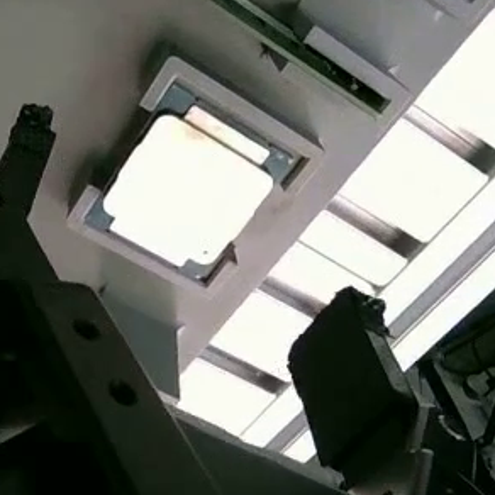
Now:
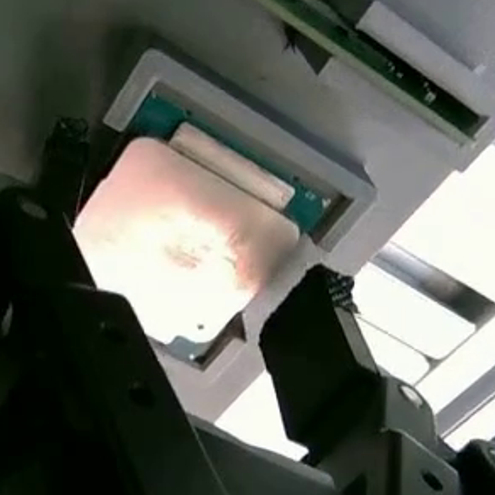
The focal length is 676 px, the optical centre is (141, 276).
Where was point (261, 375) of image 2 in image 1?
[250, 299]
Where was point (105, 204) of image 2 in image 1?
[139, 161]
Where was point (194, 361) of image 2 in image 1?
[199, 280]
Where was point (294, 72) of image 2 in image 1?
[266, 71]
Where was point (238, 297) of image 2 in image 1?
[231, 230]
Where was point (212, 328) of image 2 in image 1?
[213, 253]
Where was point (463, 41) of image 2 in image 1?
[381, 51]
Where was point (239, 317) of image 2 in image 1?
[232, 246]
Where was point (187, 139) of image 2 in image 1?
[196, 117]
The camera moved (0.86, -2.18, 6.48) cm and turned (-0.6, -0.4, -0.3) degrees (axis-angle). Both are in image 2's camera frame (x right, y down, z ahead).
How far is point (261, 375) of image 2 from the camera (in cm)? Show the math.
Same point in image 1: (250, 299)
Lens distortion: small
Without the rotation = (250, 299) rotated by (0.6, 0.4, 0.3) degrees = (255, 293)
Shift in y = 293 - 375 = -82 px
Pixels from centre = 293 - 276 = 17 px
Depth = (focal length · move down - pixels from centre · move ahead) / shift = (676 · (-2.18) - 17 · 6.48) / (-82) = (-1473.68 - 110.16) / (-82) = -1583.84 / (-82) = 19.3 cm
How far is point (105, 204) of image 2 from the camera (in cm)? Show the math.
Same point in image 1: (139, 161)
Lens distortion: small
Without the rotation = (139, 161) rotated by (0.6, 0.4, 0.3) degrees = (144, 154)
Shift in y = 154 - 204 = -50 px
Pixels from centre = 154 - 276 = -122 px
Depth = (focal length · move down - pixels from centre · move ahead) / shift = (676 · (-2.18) - (-122) · 6.48) / (-50) = (-1473.68 - (-790.56)) / (-50) = -683.12 / (-50) = 13.7 cm
